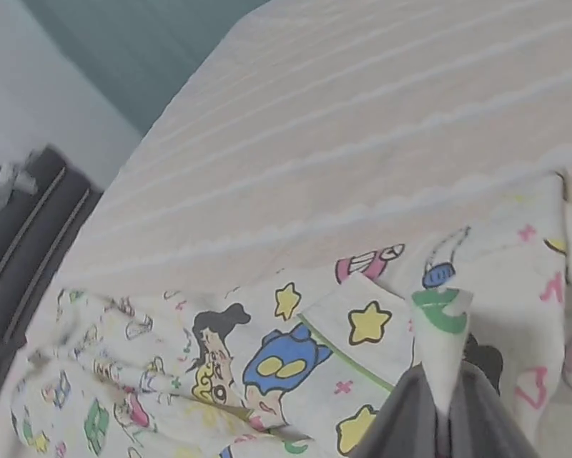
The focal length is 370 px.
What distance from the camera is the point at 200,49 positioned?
6.431 feet

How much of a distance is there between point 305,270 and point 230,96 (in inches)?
19.36

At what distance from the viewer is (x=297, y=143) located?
1.247 ft

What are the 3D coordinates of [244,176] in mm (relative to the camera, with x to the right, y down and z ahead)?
(-45, -55, 412)

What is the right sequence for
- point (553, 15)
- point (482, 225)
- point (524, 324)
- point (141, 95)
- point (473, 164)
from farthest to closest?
point (141, 95), point (553, 15), point (473, 164), point (482, 225), point (524, 324)

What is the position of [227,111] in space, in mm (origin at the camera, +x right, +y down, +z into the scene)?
(-99, -182, 601)

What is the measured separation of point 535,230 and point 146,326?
32.4 centimetres

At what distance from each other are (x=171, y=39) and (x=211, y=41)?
0.785 feet

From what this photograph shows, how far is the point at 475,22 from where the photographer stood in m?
0.308

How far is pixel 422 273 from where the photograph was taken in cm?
18.3

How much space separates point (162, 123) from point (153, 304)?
629 millimetres

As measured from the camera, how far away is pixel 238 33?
1.104 meters

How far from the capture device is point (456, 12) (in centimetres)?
34.8

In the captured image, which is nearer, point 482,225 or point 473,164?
point 482,225

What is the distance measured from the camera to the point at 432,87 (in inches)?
11.35

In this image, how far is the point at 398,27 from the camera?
0.412 meters

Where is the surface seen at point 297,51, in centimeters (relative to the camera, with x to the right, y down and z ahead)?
(0.5, -28.9, 58.8)

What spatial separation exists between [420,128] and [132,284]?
0.347 m

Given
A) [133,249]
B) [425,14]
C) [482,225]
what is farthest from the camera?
[133,249]

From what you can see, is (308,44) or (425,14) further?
(308,44)

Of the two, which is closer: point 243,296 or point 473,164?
point 473,164

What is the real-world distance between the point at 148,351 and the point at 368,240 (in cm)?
21.1

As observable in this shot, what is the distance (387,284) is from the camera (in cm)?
19.8
